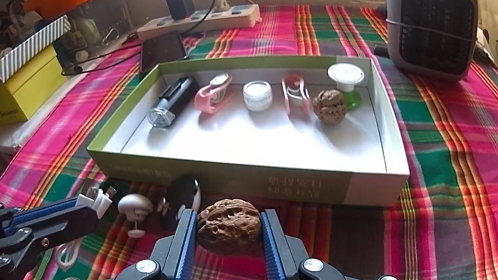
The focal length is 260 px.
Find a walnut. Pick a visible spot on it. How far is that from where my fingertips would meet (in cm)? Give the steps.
Where the fingertips would meet: pixel (228, 223), depth ≈ 12.9 cm
Walnut: pixel (228, 227), depth ≈ 10.6 cm
Ahead = object depth − fingertip depth = 10.6 − 12.9 = -2.3 cm
Right of the fingertips ≈ 0.0 cm
Down from the fingertips ≈ -0.5 cm
Distance = √(ahead² + right² + down²) = √((-2.3)² + 0.0² + (-0.5)²) = 2.4 cm
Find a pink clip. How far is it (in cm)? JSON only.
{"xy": [212, 97], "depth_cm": 24.3}
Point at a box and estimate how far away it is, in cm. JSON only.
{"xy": [238, 151], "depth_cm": 21.2}
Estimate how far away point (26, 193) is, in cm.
23.7
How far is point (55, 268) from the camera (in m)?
0.16
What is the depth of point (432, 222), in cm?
12.7
